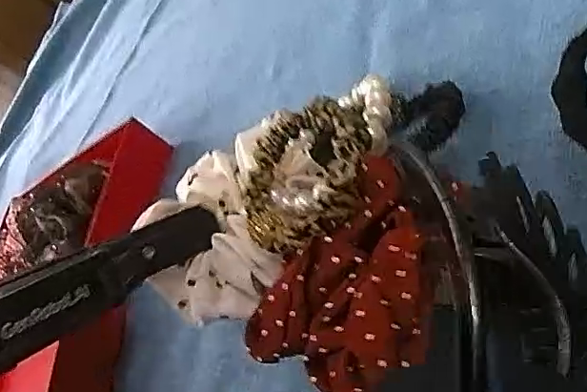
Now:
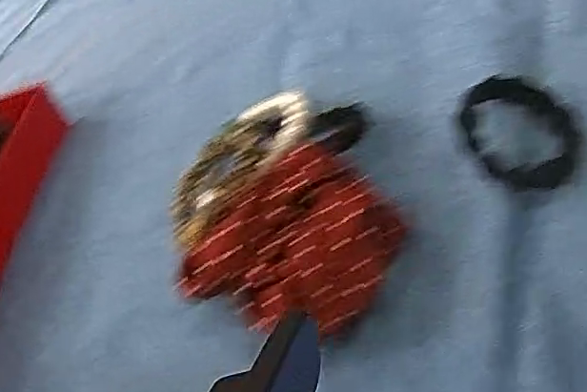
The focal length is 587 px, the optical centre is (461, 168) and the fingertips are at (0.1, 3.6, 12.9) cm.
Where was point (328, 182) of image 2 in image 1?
[406, 205]
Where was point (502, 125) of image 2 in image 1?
out of view
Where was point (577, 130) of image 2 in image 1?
out of view
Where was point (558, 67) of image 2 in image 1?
out of view
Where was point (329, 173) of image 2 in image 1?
[407, 191]
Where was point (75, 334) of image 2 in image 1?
out of view
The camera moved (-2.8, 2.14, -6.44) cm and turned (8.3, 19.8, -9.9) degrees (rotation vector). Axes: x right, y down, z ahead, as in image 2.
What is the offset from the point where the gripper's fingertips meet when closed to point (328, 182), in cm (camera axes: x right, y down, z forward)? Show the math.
Match in image 1: (406, 205)
Lens distortion: small
Corrected for the turn = (406, 205) rotated by (-8.3, -19.8, 9.9) degrees = (168, 270)
Disparity in x = 168 - 328 = -160 px
Pixels from centre = 168 - 461 = -293 px
Depth = (focal length · move right - pixels from centre · move ahead) / disparity = (587 · (-2.8) - (-293) · (-6.44)) / (-160) = (-1643.6 - 1886.92) / (-160) = -3530.52 / (-160) = 22.1 cm
Right of the camera = (x - centre x) · depth / focal length = (328 - 461) · 22.1 / 587 = -5.0 cm
Down from the camera = (y - centre y) · depth / focal length = (182 - 168) · 22.1 / 587 = 0.5 cm
From the fingertips = (right, down, depth) - fingertips = (-5.0, 0.5, 22.1) - (0.1, 3.6, 12.9) = (-5.1, -3.1, 9.2) cm
Between the fingers? no
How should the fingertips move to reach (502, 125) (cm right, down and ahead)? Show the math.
Match in image 1: out of view, so can't triangulate
Estimated depth ≈ 25.4 cm
Right of the camera = (x - centre x) · depth / focal length = (502 - 461) · 25.4 / 587 = 1.8 cm
Down from the camera = (y - centre y) · depth / focal length = (125 - 168) · 25.4 / 587 = -1.9 cm
From the fingertips = (right, down, depth) - fingertips = (1.8, -1.9, 25.4) - (0.1, 3.6, 12.9) = (1.7, -5.5, 12.5) cm
Between the fingers? no
